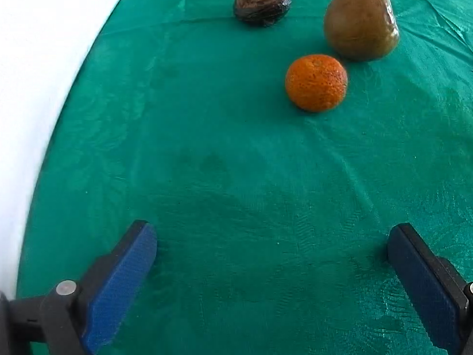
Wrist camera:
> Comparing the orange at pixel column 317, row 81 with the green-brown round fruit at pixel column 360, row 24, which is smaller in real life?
the orange
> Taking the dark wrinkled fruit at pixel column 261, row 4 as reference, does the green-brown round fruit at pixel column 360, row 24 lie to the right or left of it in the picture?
right
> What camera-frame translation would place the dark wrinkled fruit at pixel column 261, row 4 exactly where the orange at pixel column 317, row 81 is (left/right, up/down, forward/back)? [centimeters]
right 2.8 cm, down 6.5 cm, back 5.0 cm
